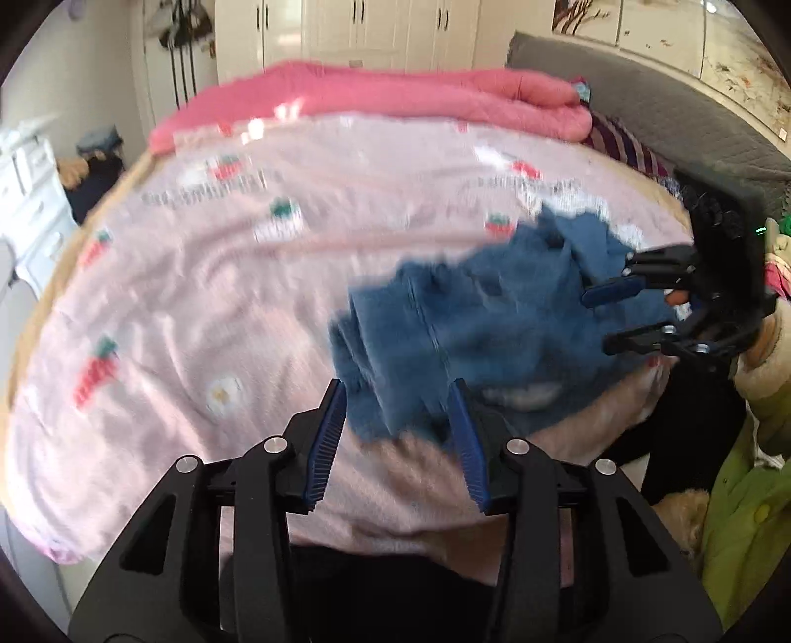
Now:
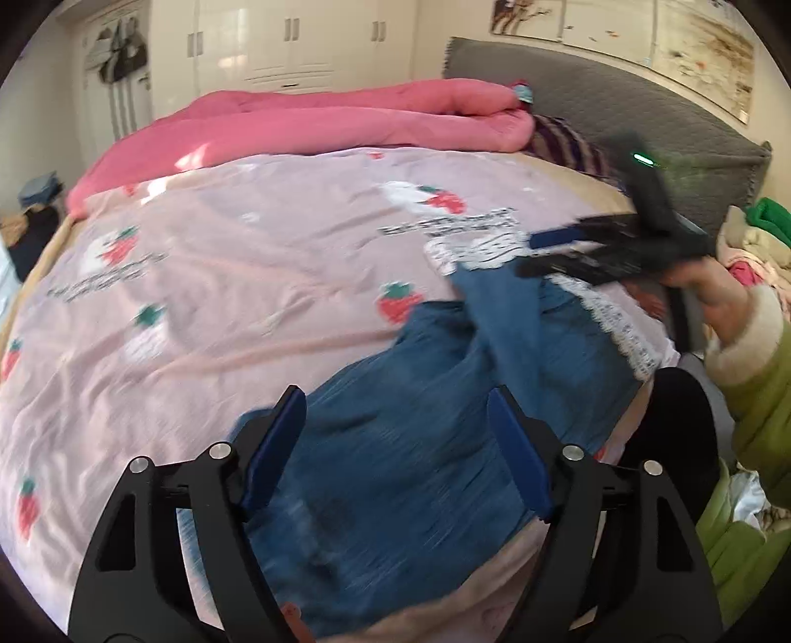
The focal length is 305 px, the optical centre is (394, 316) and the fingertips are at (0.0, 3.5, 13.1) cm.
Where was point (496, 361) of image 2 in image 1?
[580, 255]
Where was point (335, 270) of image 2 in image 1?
[447, 198]
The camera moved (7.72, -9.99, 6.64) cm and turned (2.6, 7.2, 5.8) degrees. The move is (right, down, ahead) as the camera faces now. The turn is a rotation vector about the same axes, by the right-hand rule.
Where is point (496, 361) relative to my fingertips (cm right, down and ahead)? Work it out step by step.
Same point in image 1: (580, 255)
Lens distortion: too large to triangulate
Estimated depth ~ 24.9 cm
Right of the camera ~ 8.7 cm
Down from the camera ~ 3.9 cm
From the fingertips = (right, down, depth) - fingertips = (8.7, 3.9, 24.9) - (0.0, 3.5, 13.1) = (8.7, 0.4, 11.8) cm
Would the fingertips close on that exact spot? no
